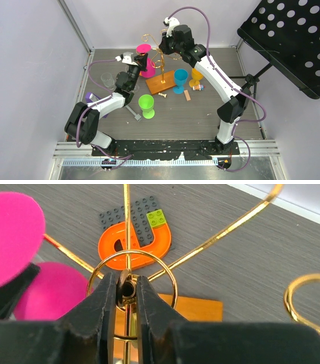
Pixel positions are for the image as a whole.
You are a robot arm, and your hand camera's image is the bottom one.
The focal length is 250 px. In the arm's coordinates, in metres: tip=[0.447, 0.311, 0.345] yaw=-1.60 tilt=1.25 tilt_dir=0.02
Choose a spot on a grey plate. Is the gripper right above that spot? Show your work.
Grey plate: at (137, 232)
Going straight down, the gripper lands at: (126, 281)
Offset right in the image: about -0.034 m, ignoring height (the point only appears right of the landing spot because of the viewpoint)
Offset up in the image: about 0.180 m
Image right, in the arm's axes = (cos(yaw), sin(yaw)) = (cos(-1.60), sin(-1.60)) = (-0.029, -1.000)
Image up, in the arm's axes = (-sin(yaw), cos(yaw)) = (1.000, -0.029)
Move = offset right * image right + offset up * image up = -0.034 * (-0.029, -1.000) + 0.180 * (1.000, -0.029) = (0.181, 0.029) m
Target = tip + move = (0.447, 0.311) + (0.181, 0.029) = (0.628, 0.340) m
Distance to move = sqrt(0.181^2 + 0.029^2) = 0.183 m
Lined up (within 0.02 m)? 0.183 >= 0.02, so no
